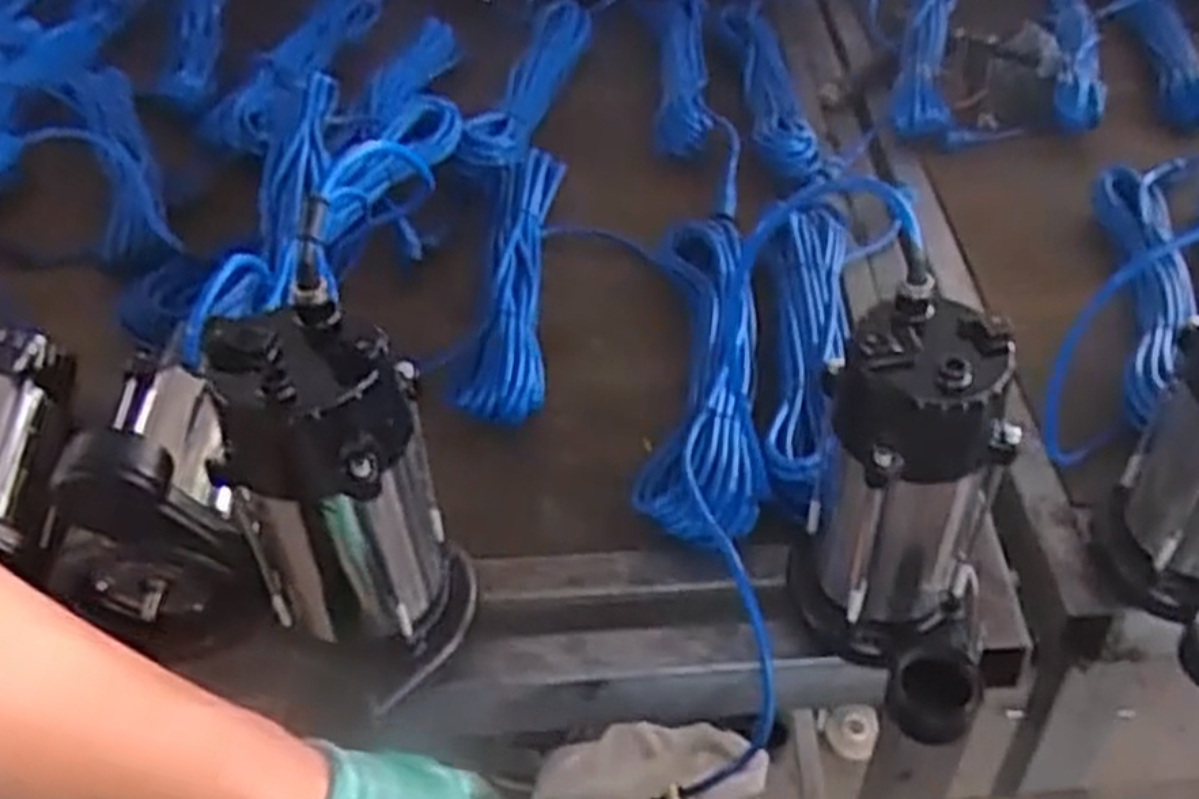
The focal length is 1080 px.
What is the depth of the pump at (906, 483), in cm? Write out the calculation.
Endpoints: (959, 302), (891, 720)
Real span ≈ 24.7 cm
Span in the image = √((959 − 891)² + (720 − 302)²) = 423 px
Distance from the camera = focal length × real span ÷ span in the image = 1080 × 24.7 ÷ 423 = 63.1 cm
